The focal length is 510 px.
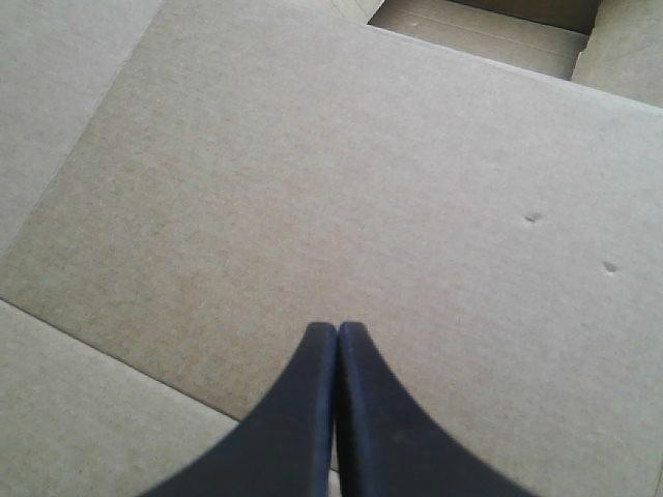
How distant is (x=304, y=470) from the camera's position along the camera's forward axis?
64 mm

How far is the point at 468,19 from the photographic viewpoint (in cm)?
39.5

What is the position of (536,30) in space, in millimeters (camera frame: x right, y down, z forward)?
(154, -145, 386)

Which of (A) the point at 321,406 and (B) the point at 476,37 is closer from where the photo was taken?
(A) the point at 321,406

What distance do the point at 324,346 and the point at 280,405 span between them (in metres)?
0.022

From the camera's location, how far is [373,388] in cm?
8.8

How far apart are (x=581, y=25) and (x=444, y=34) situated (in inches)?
4.09

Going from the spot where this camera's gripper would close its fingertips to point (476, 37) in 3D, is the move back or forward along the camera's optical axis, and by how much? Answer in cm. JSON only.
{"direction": "forward", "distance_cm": 26.1}

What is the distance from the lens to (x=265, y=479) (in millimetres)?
61

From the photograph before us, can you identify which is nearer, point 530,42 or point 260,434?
point 260,434

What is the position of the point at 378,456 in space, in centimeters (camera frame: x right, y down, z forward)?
(0.6, 3.1, 6.8)

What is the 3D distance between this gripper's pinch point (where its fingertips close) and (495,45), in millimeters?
326

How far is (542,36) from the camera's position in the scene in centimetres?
38.2

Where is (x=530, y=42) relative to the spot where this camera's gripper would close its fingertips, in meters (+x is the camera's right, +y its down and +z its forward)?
(0.146, -0.165, 0.256)

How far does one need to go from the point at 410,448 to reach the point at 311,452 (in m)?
0.014

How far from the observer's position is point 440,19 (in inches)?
15.59

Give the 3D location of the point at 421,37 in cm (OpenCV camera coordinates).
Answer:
(6.8, -14.0, 38.5)

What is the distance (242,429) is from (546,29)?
1.306 feet

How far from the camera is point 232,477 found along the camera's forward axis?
0.062 m

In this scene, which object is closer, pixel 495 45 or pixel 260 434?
pixel 260 434

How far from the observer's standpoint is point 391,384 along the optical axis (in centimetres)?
9.0

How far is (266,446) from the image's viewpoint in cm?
7.0

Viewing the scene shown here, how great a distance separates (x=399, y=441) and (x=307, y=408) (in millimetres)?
16
